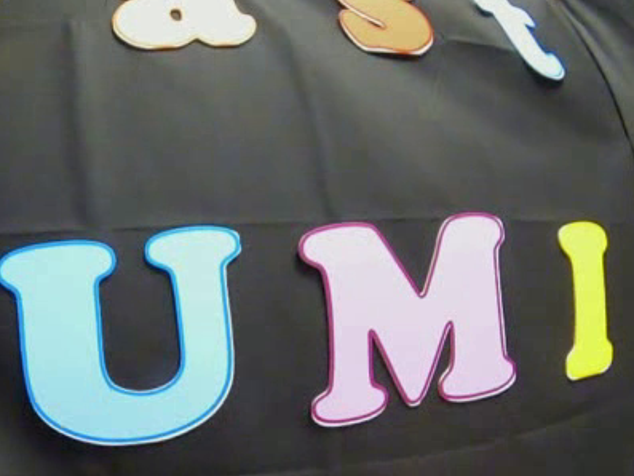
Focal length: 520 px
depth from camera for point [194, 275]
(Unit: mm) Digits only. 667
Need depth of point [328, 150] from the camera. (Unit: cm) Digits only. 77.5
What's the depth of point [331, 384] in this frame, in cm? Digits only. 68.8
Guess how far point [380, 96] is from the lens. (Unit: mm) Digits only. 824
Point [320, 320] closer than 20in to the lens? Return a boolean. false
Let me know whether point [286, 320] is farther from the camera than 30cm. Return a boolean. true
